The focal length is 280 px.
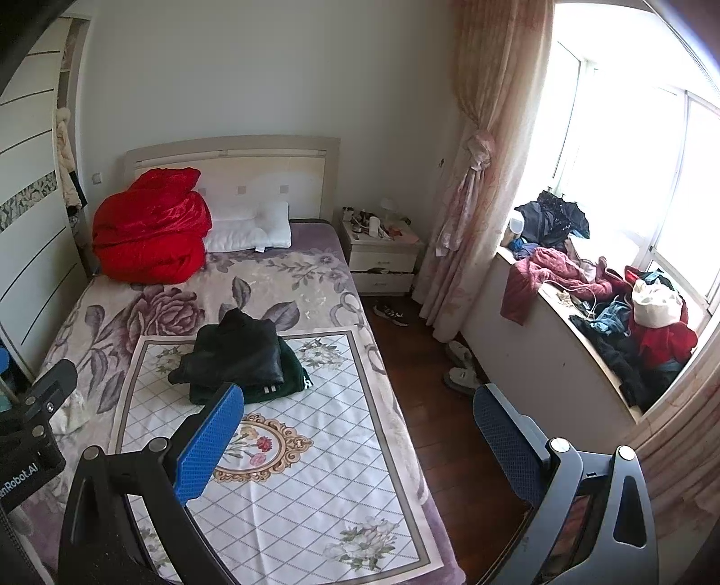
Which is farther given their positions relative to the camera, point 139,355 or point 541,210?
point 541,210

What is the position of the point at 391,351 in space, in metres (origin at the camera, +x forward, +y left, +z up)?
(1.739, -0.209, -0.283)

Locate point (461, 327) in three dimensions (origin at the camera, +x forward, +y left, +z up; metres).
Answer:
(1.893, -0.731, -0.153)

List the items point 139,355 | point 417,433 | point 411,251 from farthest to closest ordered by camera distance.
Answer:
point 411,251 > point 417,433 > point 139,355

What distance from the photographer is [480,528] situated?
92.0 centimetres

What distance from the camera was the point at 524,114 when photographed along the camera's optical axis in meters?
1.017

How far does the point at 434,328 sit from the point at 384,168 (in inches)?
47.33

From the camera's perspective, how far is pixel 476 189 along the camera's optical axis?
1.374 m

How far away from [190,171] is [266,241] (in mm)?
728

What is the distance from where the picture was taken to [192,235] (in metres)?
1.228

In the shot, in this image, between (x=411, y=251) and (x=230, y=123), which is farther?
(x=411, y=251)

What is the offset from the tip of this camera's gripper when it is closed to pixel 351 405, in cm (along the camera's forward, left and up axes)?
(80.0, 2.5, -30.9)

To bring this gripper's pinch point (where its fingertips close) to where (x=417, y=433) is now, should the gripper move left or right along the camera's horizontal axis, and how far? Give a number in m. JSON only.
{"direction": "right", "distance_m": 0.307}

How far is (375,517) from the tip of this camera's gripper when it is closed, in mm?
773

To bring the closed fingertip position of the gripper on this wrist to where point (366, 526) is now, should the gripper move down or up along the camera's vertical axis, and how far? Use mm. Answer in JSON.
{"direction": "down", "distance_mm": 594}

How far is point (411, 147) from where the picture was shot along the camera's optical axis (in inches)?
70.48

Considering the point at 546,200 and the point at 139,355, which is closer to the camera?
the point at 139,355

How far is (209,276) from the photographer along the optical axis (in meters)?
1.322

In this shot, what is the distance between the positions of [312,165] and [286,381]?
4.563 feet

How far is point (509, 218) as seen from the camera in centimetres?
145.1

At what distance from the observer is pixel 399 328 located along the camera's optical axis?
191.6 centimetres

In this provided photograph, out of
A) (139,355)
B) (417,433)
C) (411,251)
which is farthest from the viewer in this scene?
(411,251)

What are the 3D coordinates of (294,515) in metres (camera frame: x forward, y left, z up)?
(0.607, 0.181, -0.592)

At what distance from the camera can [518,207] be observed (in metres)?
1.622

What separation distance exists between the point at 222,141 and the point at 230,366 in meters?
1.425

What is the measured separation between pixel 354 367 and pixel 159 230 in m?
1.157

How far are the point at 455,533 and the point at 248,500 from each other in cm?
96.0
